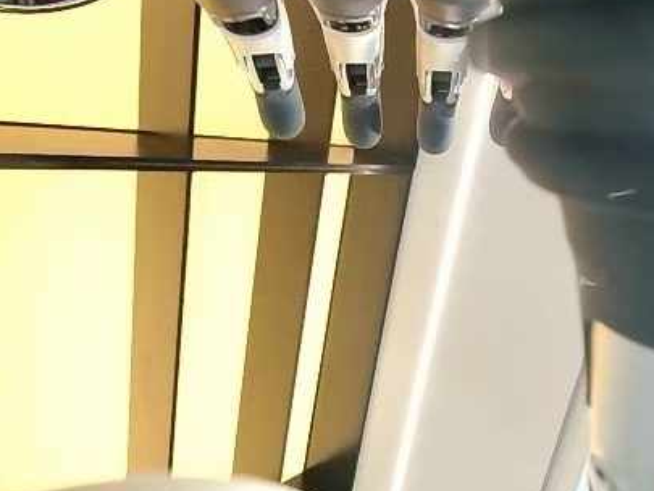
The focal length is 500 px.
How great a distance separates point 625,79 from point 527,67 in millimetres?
11

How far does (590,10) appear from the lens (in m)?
0.045

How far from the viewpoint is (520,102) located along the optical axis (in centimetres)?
5.9

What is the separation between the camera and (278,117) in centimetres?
17.6

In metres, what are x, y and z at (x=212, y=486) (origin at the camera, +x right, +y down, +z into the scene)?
(-0.037, 0.080, 0.176)

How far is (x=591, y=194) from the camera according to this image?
0.054 metres

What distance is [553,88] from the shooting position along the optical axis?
0.053 m

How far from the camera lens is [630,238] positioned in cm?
5.4

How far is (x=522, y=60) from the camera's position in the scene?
2.16 inches

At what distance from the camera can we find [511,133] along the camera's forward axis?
0.064m

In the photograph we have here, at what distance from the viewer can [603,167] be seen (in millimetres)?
52

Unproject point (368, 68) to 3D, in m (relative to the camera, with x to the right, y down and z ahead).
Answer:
(0.014, -0.058, 0.165)

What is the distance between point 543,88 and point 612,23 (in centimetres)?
1.0

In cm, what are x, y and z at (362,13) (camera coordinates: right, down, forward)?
(0.9, -5.7, 12.4)
